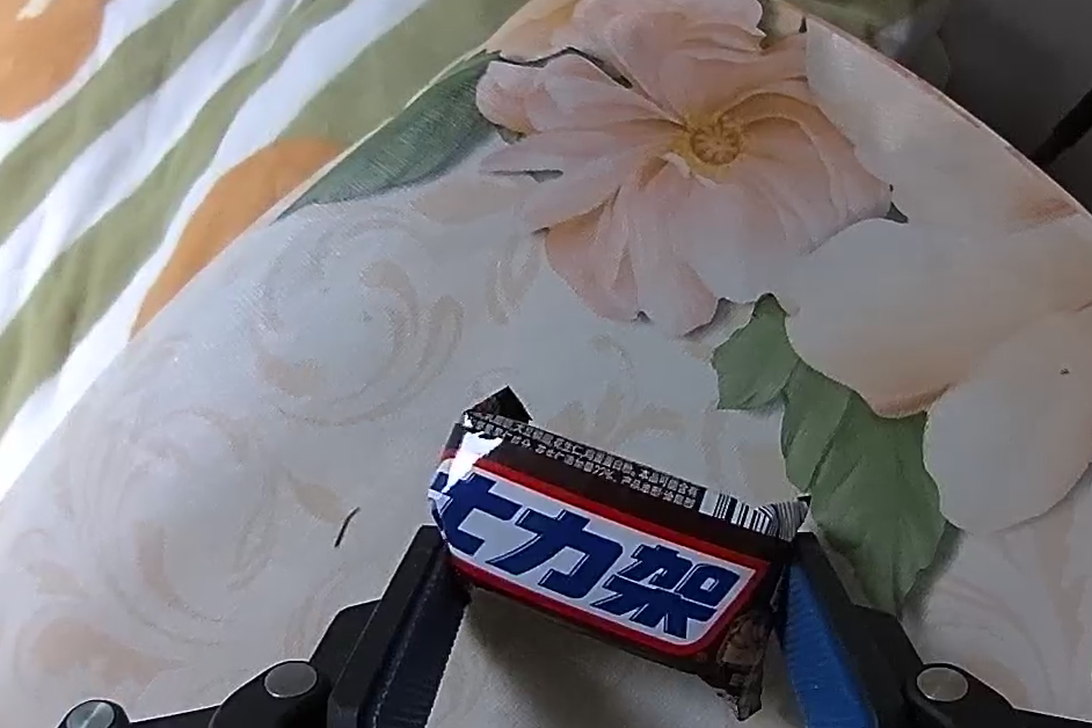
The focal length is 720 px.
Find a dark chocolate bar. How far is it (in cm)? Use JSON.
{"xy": [661, 563], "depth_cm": 10.7}
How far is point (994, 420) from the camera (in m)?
0.137
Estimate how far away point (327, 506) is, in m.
0.130
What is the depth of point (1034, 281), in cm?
14.3
